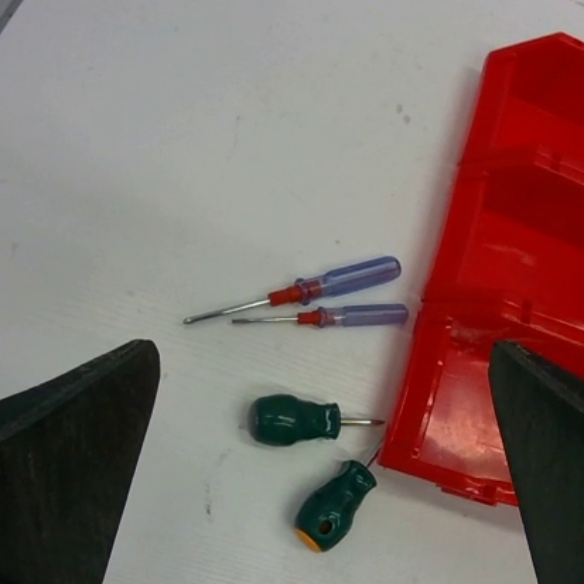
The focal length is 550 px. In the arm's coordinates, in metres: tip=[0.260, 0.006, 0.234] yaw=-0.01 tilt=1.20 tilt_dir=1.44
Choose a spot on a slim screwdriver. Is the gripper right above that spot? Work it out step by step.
Slim screwdriver: pixel (390, 313)
Going straight down, the gripper lands at: (236, 417)
Error right in the image ≈ 0.107 m
Error up in the image ≈ 0.076 m
Image right, in the arm's axes = (cos(yaw), sin(yaw)) = (cos(-0.01), sin(-0.01)) = (1.000, -0.010)
Image up, in the arm's axes = (-sin(yaw), cos(yaw)) = (0.010, 1.000)
Move = error right × image right + error up × image up = 0.107 × (1.000, -0.010) + 0.076 × (0.010, 1.000) = (0.108, 0.075) m
New position = tip + move = (0.260, 0.006) + (0.108, 0.075) = (0.368, 0.081) m
Length of the move = √(0.108² + 0.075²) = 0.131 m
Lined up (within 0.02 m)? 0.131 ≥ 0.02, so no
